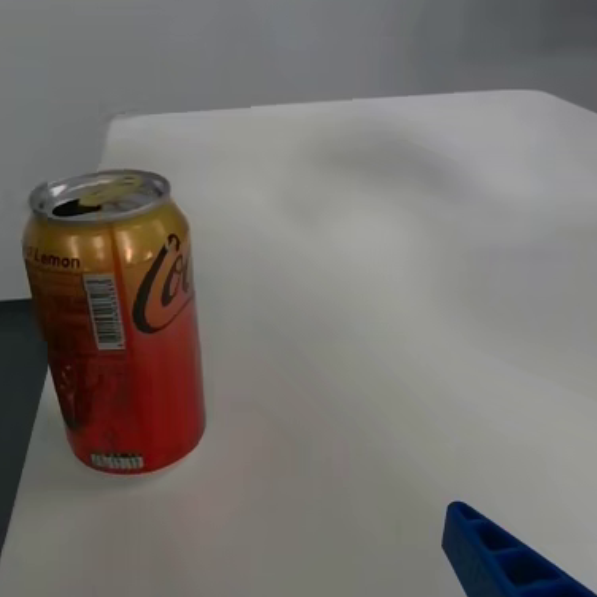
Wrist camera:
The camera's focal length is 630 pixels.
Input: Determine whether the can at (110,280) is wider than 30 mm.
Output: Yes.
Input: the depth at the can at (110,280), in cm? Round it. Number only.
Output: 22
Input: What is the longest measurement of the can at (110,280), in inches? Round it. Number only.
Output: 5
